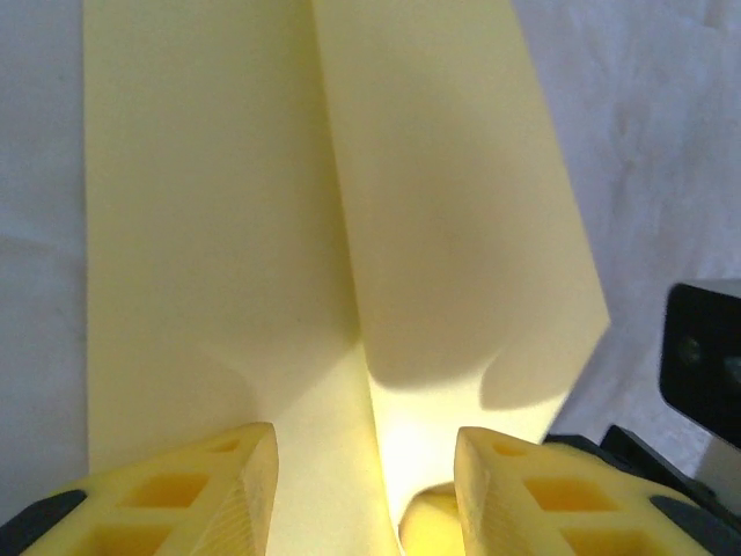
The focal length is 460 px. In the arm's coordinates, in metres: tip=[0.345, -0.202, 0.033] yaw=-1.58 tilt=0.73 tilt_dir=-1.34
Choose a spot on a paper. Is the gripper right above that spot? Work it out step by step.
Paper: pixel (225, 290)
Spot straight below the gripper: (312, 408)
Error right in the image ≈ -0.018 m
Error up in the image ≈ 0.033 m
Image right, in the arm's axes = (cos(yaw), sin(yaw)) = (cos(-1.58), sin(-1.58)) = (-0.009, -1.000)
Image up, in the arm's axes = (-sin(yaw), cos(yaw)) = (1.000, -0.009)
Move = error right × image right + error up × image up = -0.018 × (-0.009, -1.000) + 0.033 × (1.000, -0.009) = (0.033, 0.018) m
Target = tip + move = (0.345, -0.202) + (0.033, 0.018) = (0.378, -0.184) m
Length of the move = √(0.033² + 0.018²) = 0.038 m
Lined up (within 0.02 m)? 0.038 ≥ 0.02, so no
